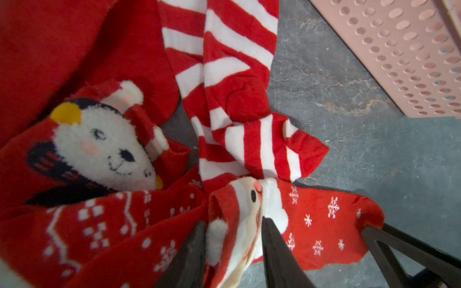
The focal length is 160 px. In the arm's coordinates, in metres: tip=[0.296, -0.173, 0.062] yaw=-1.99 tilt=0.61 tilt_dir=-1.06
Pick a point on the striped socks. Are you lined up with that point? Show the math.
Striped socks: pixel (237, 62)
Going straight down, the gripper lands at: (232, 231)
Offset right in the picture ≈ 0.015 m
Offset up in the picture ≈ 0.107 m
Picture right, in the arm's axes = (cos(yaw), sin(yaw)) = (cos(-1.99), sin(-1.99)) = (-0.407, -0.913)
Picture up, in the arm's axes = (-sin(yaw), cos(yaw)) = (0.913, -0.407)
Move = offset right · picture right + offset up · picture up = 0.015 · (-0.407, -0.913) + 0.107 · (0.913, -0.407) = (0.092, -0.057) m
New position = tip + move = (0.296, -0.173) + (0.092, -0.057) = (0.388, -0.230) m
Distance to move = √(0.092² + (-0.057)²) = 0.108 m
Lined up (within 0.02 m)? 0.108 ≥ 0.02, so no
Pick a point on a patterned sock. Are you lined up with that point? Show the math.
Patterned sock: pixel (100, 237)
Going straight down, the gripper lands at: (232, 231)
Offset right in the picture ≈ -0.066 m
Offset up in the picture ≈ 0.008 m (as if seen from straight overhead; perspective puts the point's pixel below the landing spot)
Picture right, in the arm's axes = (cos(yaw), sin(yaw)) = (cos(-1.99), sin(-1.99)) = (-0.407, -0.913)
Picture up, in the arm's axes = (-sin(yaw), cos(yaw)) = (0.913, -0.407)
Move = offset right · picture right + offset up · picture up = -0.066 · (-0.407, -0.913) + 0.008 · (0.913, -0.407) = (0.034, 0.057) m
New position = tip + move = (0.296, -0.173) + (0.034, 0.057) = (0.330, -0.116) m
Distance to move = √(0.034² + 0.057²) = 0.066 m
Lined up (within 0.02 m)? 0.066 ≥ 0.02, so no
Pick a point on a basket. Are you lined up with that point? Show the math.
Basket: pixel (399, 50)
Going straight down, the gripper lands at: (232, 231)
Offset right in the picture ≈ 0.199 m
Offset up in the picture ≈ 0.142 m
Picture right, in the arm's axes = (cos(yaw), sin(yaw)) = (cos(-1.99), sin(-1.99)) = (-0.407, -0.913)
Picture up, in the arm's axes = (-sin(yaw), cos(yaw)) = (0.913, -0.407)
Move = offset right · picture right + offset up · picture up = 0.199 · (-0.407, -0.913) + 0.142 · (0.913, -0.407) = (0.049, -0.239) m
New position = tip + move = (0.296, -0.173) + (0.049, -0.239) = (0.345, -0.412) m
Distance to move = √(0.049² + (-0.239)²) = 0.244 m
Lined up (within 0.02 m)? 0.244 ≥ 0.02, so no
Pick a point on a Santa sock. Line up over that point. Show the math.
Santa sock: pixel (324, 224)
Going straight down, the gripper lands at: (232, 231)
Offset right in the picture ≈ 0.135 m
Offset up in the picture ≈ -0.043 m (as if seen from straight overhead; perspective puts the point's pixel above the landing spot)
Picture right, in the arm's axes = (cos(yaw), sin(yaw)) = (cos(-1.99), sin(-1.99)) = (-0.407, -0.913)
Picture up, in the arm's axes = (-sin(yaw), cos(yaw)) = (0.913, -0.407)
Move = offset right · picture right + offset up · picture up = 0.135 · (-0.407, -0.913) + (-0.043) · (0.913, -0.407) = (-0.094, -0.106) m
New position = tip + move = (0.296, -0.173) + (-0.094, -0.106) = (0.202, -0.279) m
Distance to move = √((-0.094)² + (-0.106)²) = 0.142 m
Already lined up (within 0.02 m)? 0.142 ≥ 0.02, so no
